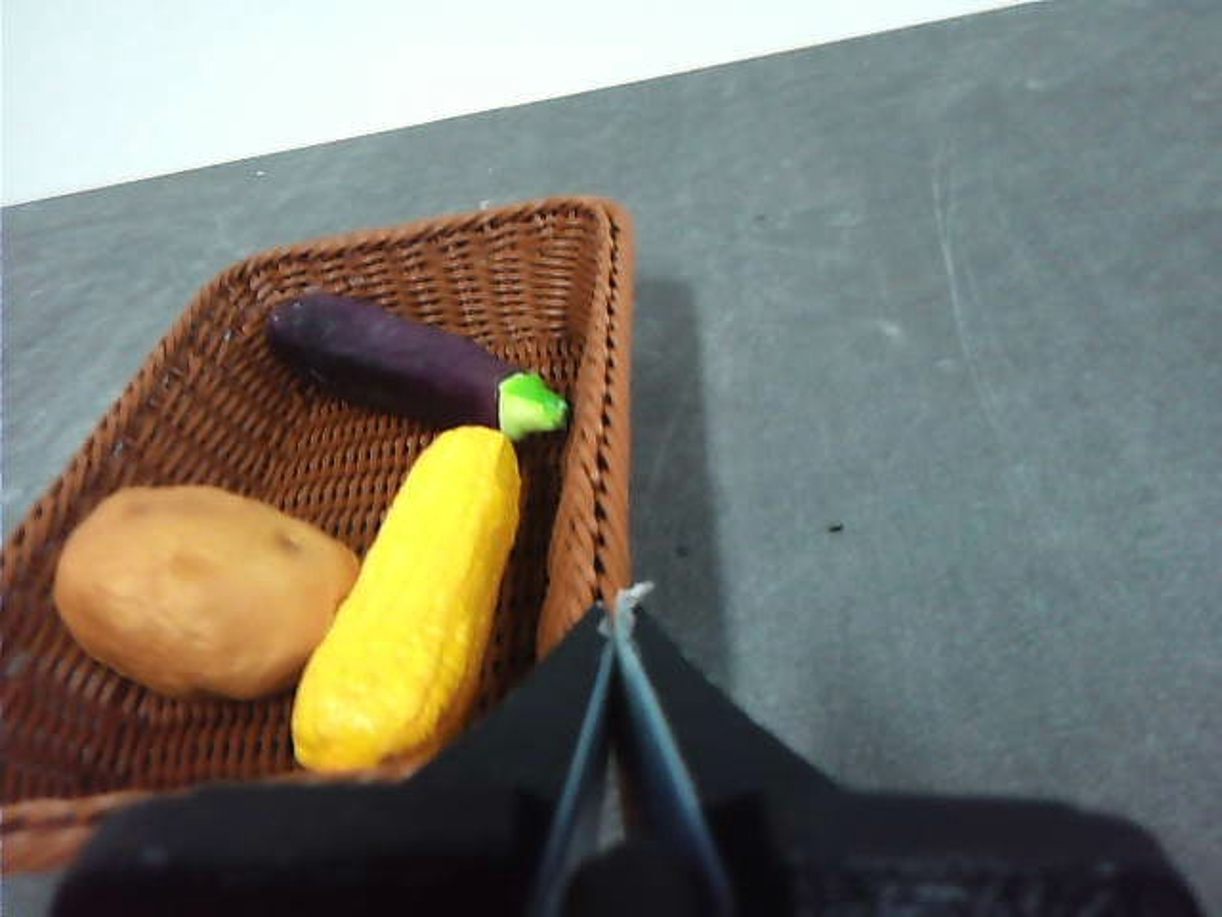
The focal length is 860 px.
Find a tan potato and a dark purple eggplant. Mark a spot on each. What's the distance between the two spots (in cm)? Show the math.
Tan potato: pixel (199, 589), depth ≈ 23.0 cm
Dark purple eggplant: pixel (390, 360), depth ≈ 34.0 cm
Offset across the image ≈ 7.6 cm
Depth offset = 34.0 - 23.0 = 11.0 cm
Total distance = sqrt(offset across the image^2 + depth offset^2) = sqrt(7.6^2 + 11.0^2) = 13.4 cm
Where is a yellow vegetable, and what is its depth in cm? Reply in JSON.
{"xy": [419, 593], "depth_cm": 23.0}
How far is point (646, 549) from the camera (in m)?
0.300
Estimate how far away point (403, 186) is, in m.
0.610
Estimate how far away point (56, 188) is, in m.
0.748
